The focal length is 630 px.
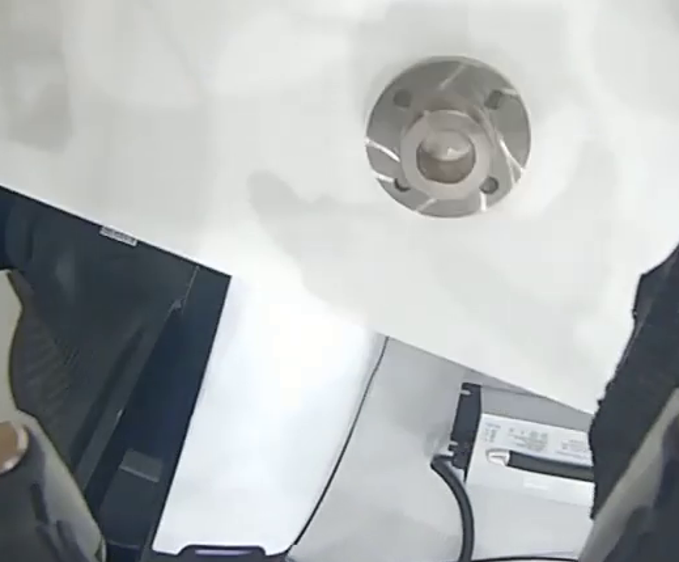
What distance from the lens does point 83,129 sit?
24.5cm

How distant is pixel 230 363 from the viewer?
58.4cm

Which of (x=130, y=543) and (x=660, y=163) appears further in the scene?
(x=130, y=543)

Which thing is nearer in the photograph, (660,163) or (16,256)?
(660,163)

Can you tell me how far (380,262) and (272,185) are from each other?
51 millimetres

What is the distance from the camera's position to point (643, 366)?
0.095 m

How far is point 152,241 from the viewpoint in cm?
26.4

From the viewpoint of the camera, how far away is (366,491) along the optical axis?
3.606 feet

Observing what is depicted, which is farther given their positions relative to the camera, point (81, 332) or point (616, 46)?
point (81, 332)

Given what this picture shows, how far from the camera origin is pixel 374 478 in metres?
1.086

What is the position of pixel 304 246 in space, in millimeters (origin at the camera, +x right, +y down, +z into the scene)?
(-16, -13, 250)

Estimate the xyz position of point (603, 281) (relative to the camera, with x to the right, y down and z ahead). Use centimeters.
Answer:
(9.8, 0.0, 23.0)

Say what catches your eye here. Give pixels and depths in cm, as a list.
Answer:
- small round flanged steel disc [450,155]: 20.9 cm

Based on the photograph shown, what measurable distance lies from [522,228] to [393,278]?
54 mm

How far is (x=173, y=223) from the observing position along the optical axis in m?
0.257

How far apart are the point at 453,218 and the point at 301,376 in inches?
15.18

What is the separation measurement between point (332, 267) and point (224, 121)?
0.070 meters

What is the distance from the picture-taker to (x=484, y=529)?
108.6cm
